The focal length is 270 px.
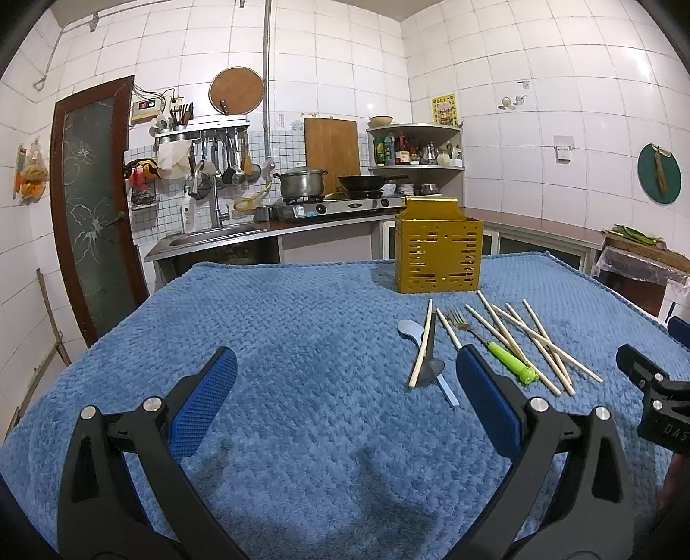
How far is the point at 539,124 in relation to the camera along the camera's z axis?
1180mm

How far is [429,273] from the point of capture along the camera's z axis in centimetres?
45.1

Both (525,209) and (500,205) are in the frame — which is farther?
(500,205)

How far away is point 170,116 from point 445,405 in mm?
1783

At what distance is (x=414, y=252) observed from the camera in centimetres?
44.0

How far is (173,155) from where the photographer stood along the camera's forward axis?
112.9cm

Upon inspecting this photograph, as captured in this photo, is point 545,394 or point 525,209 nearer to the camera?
point 545,394

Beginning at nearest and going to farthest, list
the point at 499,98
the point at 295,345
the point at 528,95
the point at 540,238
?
the point at 295,345, the point at 540,238, the point at 528,95, the point at 499,98

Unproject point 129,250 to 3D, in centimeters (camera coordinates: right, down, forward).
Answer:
(-132.5, -14.9, 124.1)

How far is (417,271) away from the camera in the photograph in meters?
0.451

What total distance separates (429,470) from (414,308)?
0.903ft

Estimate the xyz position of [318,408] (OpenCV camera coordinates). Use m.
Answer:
(-0.024, 0.124, 0.225)

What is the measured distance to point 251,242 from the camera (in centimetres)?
121.5

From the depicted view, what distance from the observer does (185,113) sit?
3.750ft

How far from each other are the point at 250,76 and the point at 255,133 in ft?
1.426

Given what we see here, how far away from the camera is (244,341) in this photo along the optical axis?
13.02 inches

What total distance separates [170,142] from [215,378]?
5.194ft

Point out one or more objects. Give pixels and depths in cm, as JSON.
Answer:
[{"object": "chopsticks", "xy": [537, 343], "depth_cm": 27.7}, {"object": "spoon", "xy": [416, 335], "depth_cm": 32.5}, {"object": "fork", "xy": [503, 355], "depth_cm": 26.2}]
